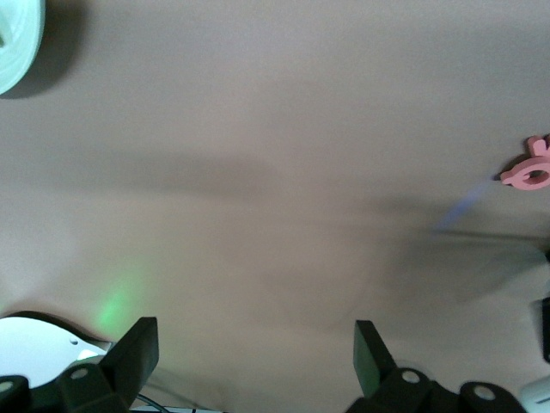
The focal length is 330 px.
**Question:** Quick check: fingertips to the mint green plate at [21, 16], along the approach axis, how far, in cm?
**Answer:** 7.7

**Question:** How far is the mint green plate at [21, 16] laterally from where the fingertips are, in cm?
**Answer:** left by 16.3

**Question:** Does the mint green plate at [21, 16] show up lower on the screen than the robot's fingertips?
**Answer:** no

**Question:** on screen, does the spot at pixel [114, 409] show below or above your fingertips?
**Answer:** below

